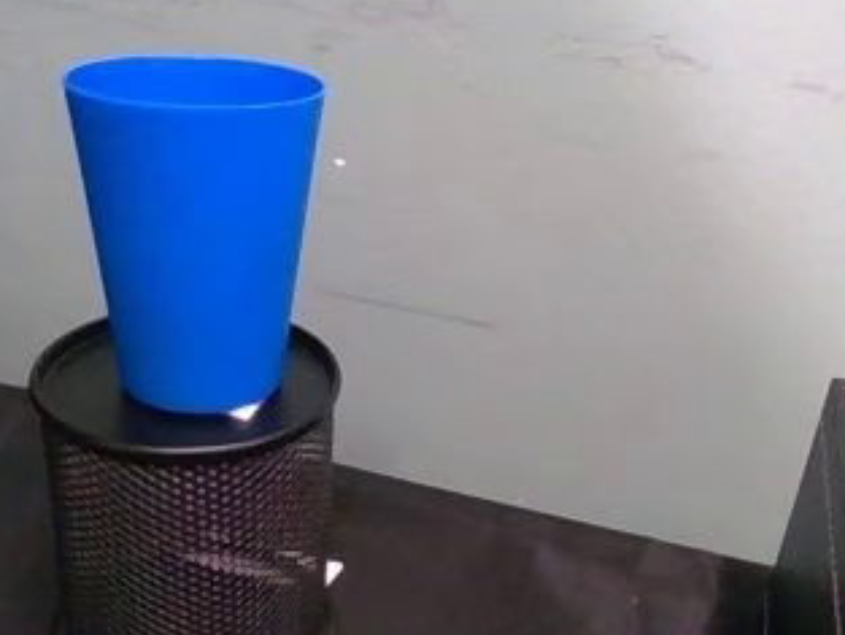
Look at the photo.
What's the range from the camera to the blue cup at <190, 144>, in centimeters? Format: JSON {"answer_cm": 23.5}
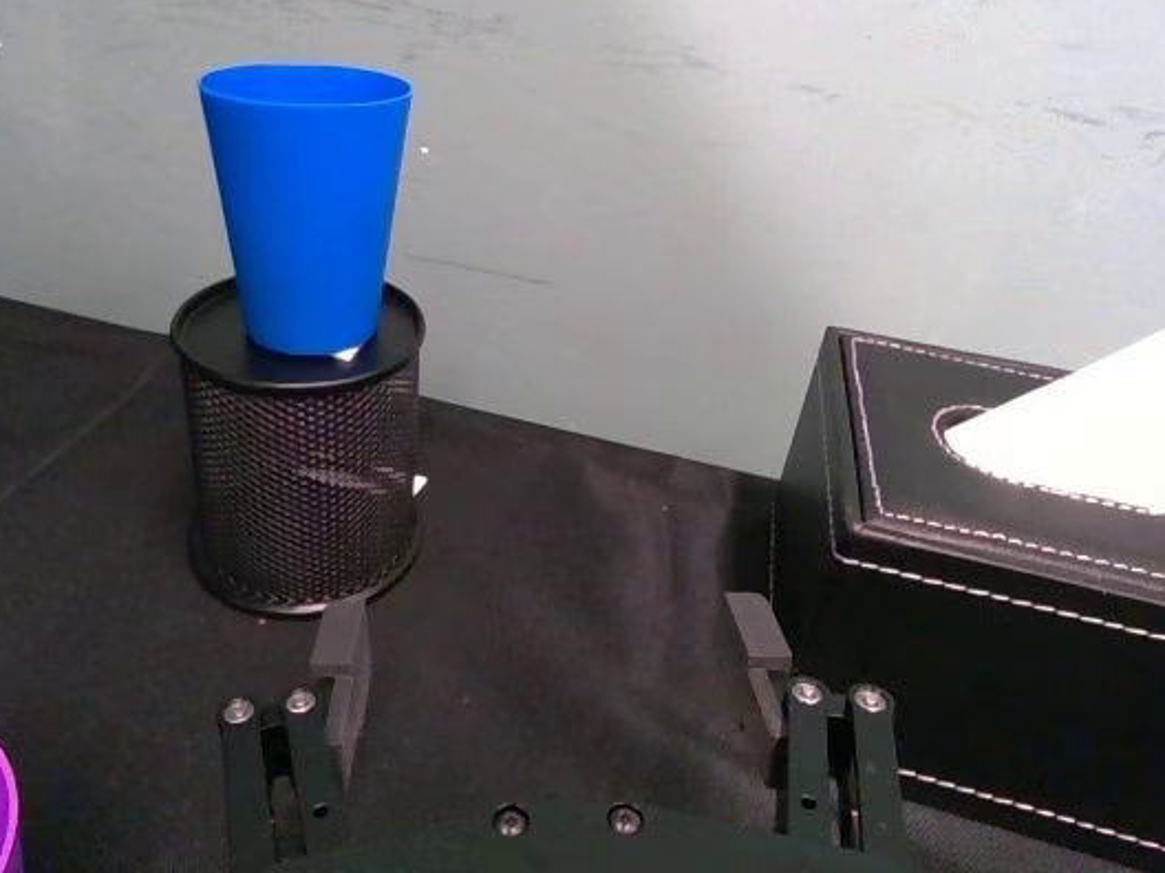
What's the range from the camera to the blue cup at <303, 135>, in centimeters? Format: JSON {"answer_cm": 23.5}
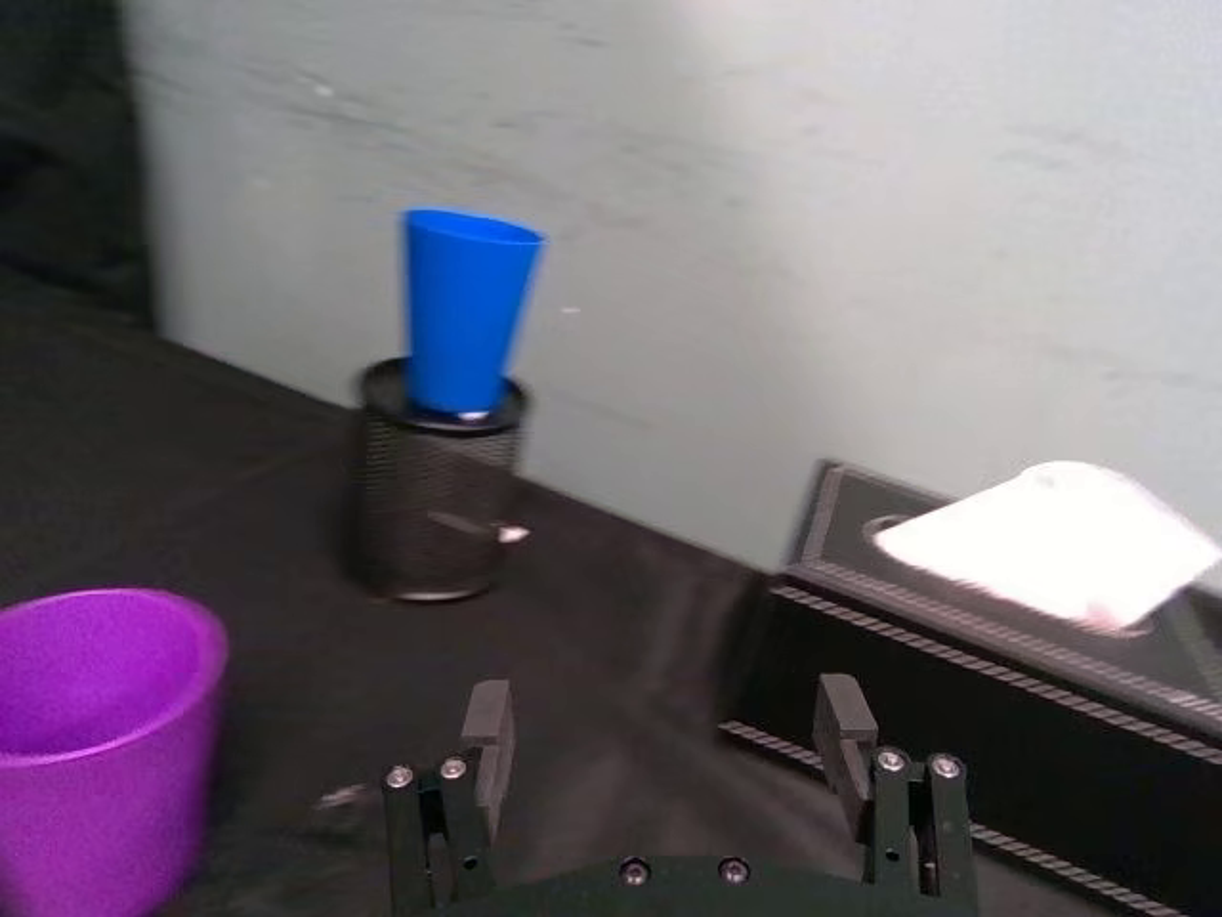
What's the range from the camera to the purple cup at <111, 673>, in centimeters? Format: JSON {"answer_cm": 22.3}
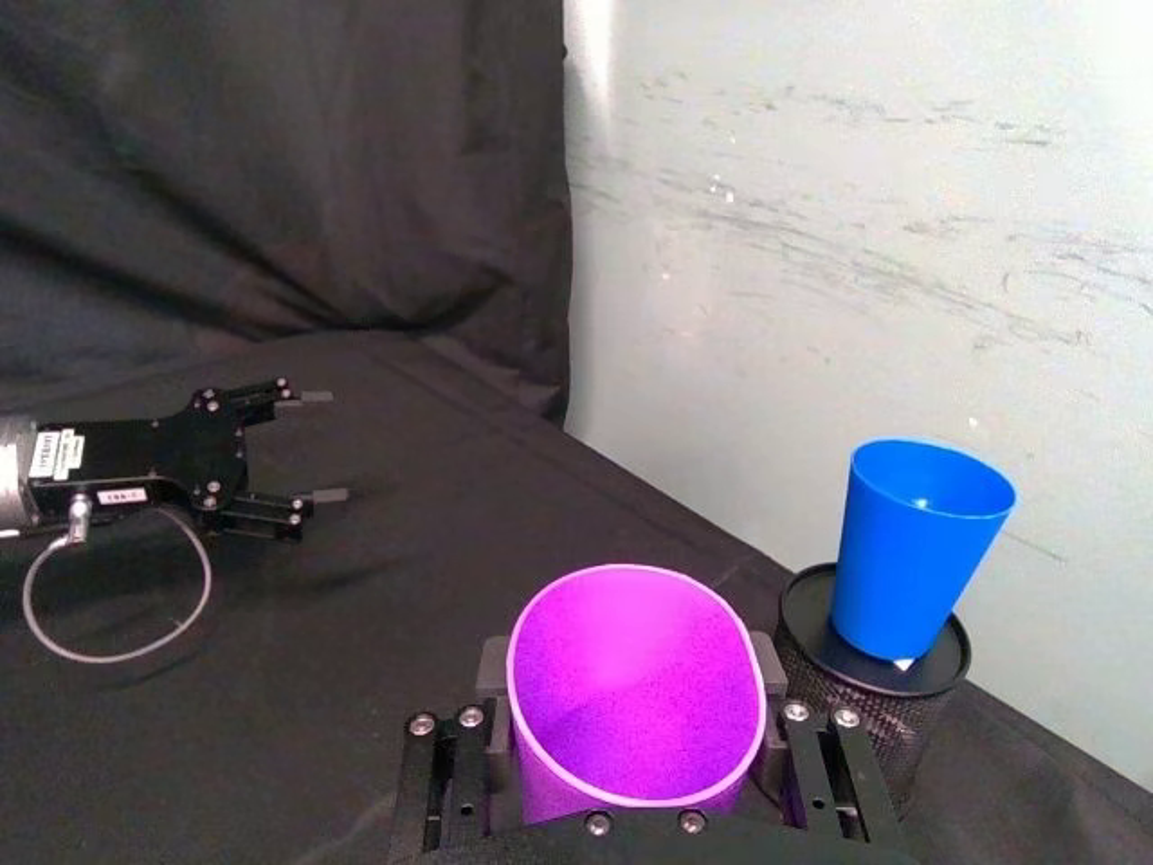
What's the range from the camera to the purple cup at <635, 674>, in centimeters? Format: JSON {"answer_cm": 17.1}
